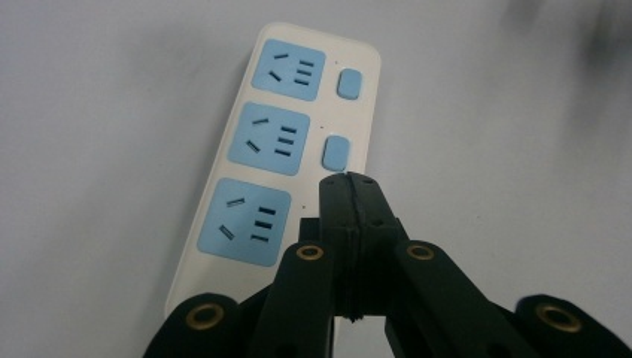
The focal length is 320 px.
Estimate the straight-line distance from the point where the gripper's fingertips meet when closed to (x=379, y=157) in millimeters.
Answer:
89

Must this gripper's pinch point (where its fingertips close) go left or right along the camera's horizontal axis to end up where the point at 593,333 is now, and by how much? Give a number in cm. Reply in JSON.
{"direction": "right", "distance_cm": 3.6}

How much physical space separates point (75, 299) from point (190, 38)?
0.162 meters

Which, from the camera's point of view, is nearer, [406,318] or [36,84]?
[406,318]

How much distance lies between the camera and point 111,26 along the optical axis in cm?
20.4

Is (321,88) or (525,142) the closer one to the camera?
(321,88)

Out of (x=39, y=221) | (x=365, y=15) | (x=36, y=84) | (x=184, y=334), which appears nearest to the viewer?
(x=184, y=334)

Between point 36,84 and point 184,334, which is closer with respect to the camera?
point 184,334

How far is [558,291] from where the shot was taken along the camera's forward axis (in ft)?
0.593

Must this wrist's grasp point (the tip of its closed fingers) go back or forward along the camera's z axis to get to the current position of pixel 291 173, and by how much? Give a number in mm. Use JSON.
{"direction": "forward", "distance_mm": 39}

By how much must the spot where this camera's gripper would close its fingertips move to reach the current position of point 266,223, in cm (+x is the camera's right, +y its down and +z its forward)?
(-3.2, 1.2, 3.0)

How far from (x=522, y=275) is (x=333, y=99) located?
145mm

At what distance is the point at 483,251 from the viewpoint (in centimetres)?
18.3

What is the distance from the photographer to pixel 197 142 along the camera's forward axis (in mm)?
184

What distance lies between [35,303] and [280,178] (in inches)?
5.00

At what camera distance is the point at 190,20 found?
0.699 ft

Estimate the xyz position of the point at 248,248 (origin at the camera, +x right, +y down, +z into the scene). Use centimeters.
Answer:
(-2.9, 3.0, 13.9)

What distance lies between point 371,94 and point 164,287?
0.472ft

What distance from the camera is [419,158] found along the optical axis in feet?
0.650

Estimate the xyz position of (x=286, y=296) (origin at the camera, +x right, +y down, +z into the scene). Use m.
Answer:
(-0.005, 0.021, 0.058)

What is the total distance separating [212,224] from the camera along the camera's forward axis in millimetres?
141

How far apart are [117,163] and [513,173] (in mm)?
234

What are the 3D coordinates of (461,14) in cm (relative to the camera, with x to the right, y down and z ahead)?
(11.1, -12.6, 24.5)

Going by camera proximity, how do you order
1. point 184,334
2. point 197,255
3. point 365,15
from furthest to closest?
point 365,15 > point 197,255 > point 184,334

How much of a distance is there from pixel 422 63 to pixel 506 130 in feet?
0.235

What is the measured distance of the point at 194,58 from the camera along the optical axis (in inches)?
8.00

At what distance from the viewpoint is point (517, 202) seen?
0.645 feet
